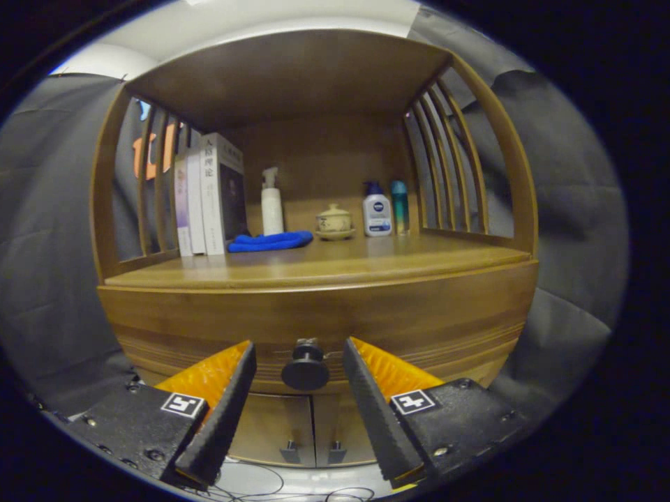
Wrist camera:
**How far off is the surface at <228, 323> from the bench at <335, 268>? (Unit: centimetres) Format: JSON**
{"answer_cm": 11.4}

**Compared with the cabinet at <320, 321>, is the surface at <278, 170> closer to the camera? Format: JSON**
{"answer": false}

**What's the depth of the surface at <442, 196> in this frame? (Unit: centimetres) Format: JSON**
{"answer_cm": 42.1}

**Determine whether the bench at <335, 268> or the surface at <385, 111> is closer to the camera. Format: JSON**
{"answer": "bench at <335, 268>"}

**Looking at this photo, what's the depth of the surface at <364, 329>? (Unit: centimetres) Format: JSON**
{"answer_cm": 18.0}

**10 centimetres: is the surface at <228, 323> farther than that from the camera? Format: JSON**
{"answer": true}

